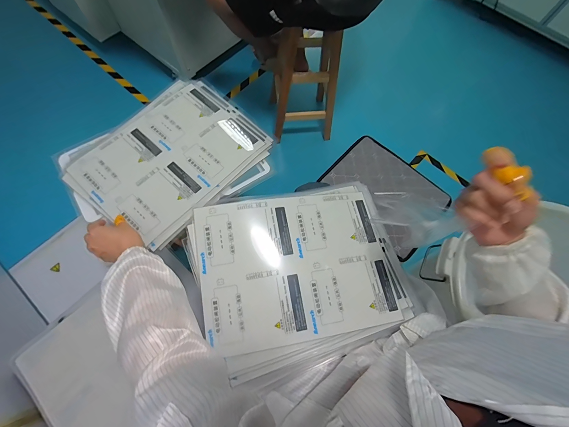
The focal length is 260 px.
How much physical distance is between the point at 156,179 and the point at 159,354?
40.5 cm

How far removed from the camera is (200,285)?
489 millimetres

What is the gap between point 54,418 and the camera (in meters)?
0.732

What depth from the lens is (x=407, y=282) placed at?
548mm

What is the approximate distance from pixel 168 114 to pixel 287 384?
2.167ft

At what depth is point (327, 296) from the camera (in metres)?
0.500

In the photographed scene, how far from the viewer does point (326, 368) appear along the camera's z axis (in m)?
0.477

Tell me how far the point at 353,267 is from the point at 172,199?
0.420 m

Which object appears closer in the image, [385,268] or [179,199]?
[385,268]

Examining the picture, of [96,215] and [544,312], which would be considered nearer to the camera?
[544,312]

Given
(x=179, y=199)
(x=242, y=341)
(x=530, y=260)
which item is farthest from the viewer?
(x=179, y=199)

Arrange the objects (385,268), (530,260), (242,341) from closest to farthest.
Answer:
(530,260), (242,341), (385,268)

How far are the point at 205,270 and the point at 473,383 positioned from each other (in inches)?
16.25

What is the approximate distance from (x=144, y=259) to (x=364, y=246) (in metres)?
0.415

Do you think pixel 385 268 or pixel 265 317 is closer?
pixel 265 317

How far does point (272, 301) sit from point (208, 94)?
0.565m

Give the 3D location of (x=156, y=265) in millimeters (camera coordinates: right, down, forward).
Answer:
(-215, 88, 443)

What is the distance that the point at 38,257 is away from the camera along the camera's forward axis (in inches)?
45.17

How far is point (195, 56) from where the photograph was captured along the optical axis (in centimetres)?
135.2

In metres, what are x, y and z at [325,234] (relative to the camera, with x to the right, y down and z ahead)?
(0.085, 0.044, 0.543)

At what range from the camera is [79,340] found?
2.666 ft

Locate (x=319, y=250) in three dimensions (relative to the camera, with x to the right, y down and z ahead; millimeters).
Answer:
(69, 74, 528)

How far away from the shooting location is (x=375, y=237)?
1.861 ft
